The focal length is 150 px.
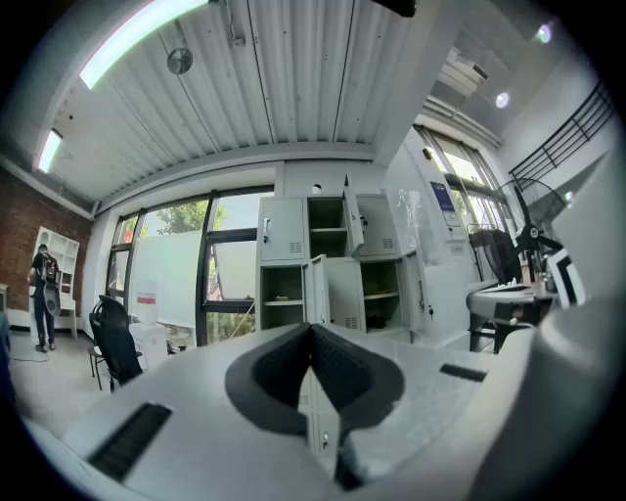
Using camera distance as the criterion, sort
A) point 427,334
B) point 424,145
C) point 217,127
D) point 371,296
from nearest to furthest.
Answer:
point 427,334
point 371,296
point 217,127
point 424,145

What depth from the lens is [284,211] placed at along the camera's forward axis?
92.0 cm

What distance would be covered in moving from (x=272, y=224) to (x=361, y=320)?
766mm

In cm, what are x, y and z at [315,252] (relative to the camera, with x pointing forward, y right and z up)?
(112.0, 2.4, -1.4)

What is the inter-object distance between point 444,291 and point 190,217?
9.536ft

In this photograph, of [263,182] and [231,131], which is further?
[263,182]

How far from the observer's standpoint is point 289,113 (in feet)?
3.92

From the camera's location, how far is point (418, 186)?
5.238 ft

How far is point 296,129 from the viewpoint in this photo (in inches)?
54.87

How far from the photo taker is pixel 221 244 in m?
1.70

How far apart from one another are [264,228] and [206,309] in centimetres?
128.8

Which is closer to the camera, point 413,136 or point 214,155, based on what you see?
point 214,155

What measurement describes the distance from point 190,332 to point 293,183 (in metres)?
2.15

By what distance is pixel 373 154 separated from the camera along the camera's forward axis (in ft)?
5.09

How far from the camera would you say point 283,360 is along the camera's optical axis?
0.07 metres

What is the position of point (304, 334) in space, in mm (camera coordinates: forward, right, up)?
(95, -5, -58)

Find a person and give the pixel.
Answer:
[39, 298]

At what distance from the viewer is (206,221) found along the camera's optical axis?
5.333 feet

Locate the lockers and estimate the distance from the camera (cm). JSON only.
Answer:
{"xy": [333, 284], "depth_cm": 80.2}
